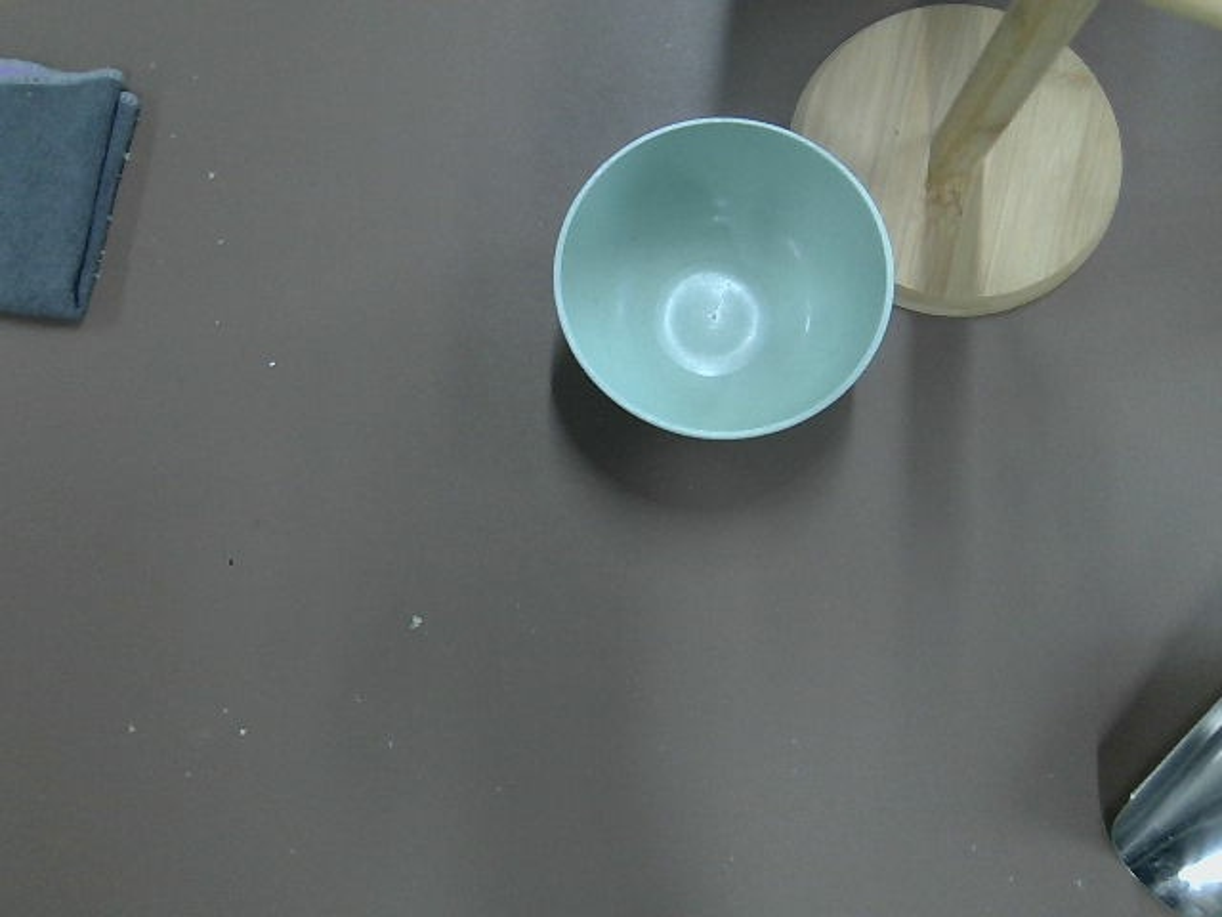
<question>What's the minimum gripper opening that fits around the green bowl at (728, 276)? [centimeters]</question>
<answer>Around 13.4 cm across.</answer>
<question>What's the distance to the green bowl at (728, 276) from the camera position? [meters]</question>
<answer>The depth is 0.400 m.</answer>
